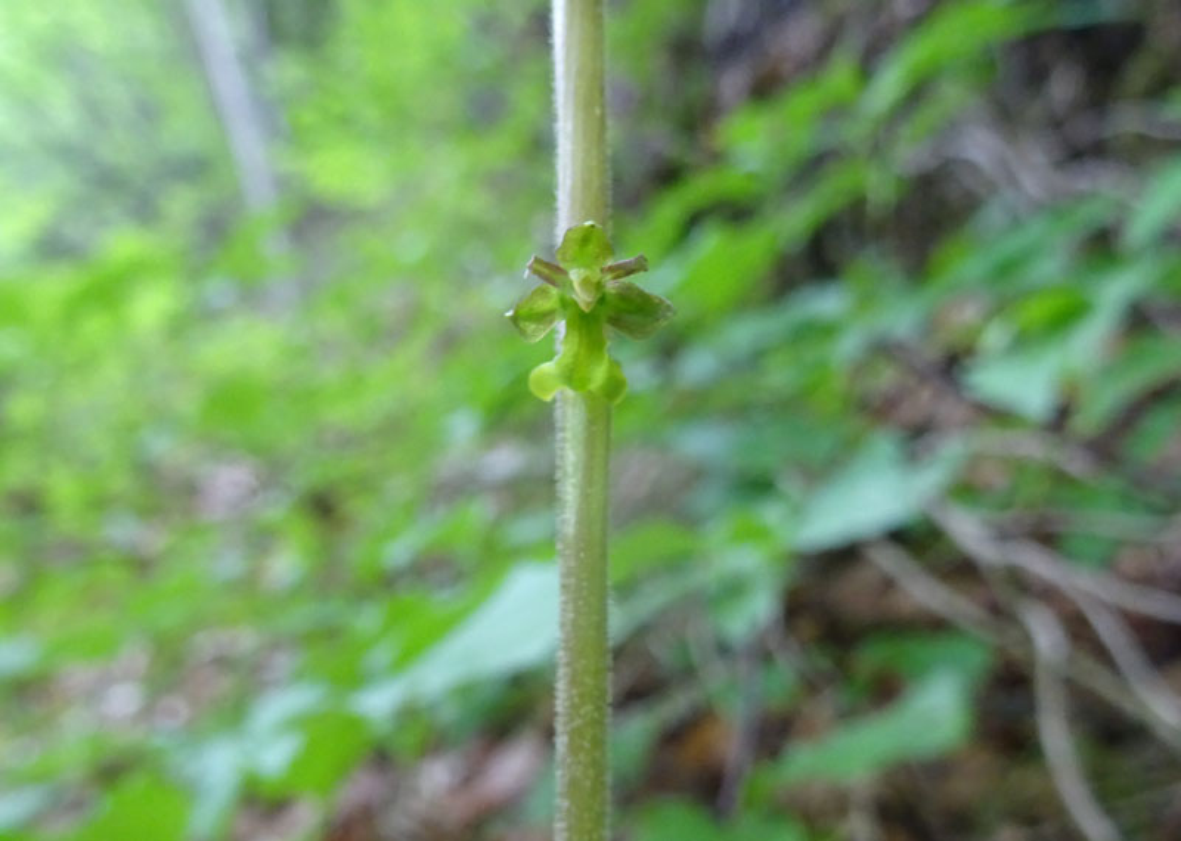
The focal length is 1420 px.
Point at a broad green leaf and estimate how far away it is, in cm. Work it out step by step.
Position in the image: (883, 736)
Opposite edges: (756, 787), (972, 701)
Apparent span = sqrt((972 - 756)^2 + (787 - 701)^2) = 232 px
Physical span: about 7.0 cm
Distance from the camera = focal length * physical span / apparent span = 1420 * 7.0 / 232 = 42.8 cm
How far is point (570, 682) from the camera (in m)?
0.162
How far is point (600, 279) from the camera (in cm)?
15.7
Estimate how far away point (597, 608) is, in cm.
15.8
